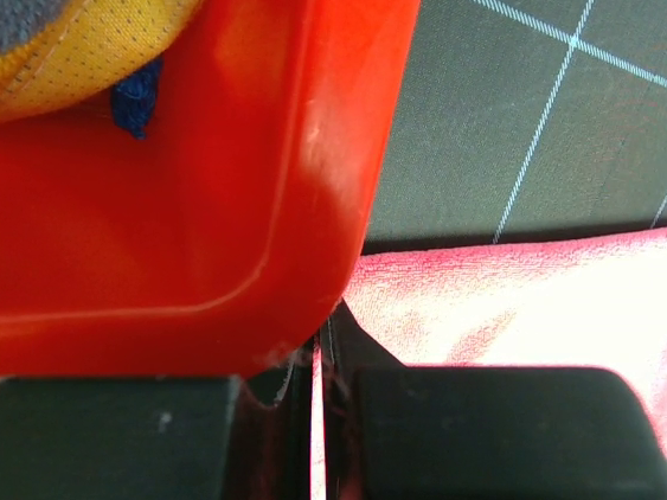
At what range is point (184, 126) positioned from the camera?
0.090 metres

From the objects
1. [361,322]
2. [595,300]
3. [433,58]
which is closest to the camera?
[433,58]

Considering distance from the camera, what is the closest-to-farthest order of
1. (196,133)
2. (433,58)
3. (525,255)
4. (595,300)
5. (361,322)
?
(196,133) → (433,58) → (361,322) → (525,255) → (595,300)

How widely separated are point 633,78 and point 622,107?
1.1 cm

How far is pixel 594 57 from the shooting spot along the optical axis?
0.172 meters

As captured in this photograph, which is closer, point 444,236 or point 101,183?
point 101,183

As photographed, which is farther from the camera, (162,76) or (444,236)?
(444,236)

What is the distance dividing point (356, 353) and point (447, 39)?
103 mm

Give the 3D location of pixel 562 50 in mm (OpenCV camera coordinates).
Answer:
(81, -71, 164)

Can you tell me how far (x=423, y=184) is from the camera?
0.162 m

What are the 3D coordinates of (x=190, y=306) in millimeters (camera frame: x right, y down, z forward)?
(-21, 8, 68)

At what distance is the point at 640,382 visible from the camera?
30.0cm

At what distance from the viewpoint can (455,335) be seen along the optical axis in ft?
0.656

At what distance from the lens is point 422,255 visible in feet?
0.569

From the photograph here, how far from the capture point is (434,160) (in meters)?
0.159

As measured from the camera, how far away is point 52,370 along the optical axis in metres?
0.064

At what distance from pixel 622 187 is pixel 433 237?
108 millimetres

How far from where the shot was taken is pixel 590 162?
0.197 metres

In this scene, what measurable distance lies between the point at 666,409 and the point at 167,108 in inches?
14.93

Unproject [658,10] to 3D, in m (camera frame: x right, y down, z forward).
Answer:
(0.125, -0.092, 0.177)

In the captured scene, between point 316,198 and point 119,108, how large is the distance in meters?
0.064

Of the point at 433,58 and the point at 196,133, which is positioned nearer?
the point at 196,133

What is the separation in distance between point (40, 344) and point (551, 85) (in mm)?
176
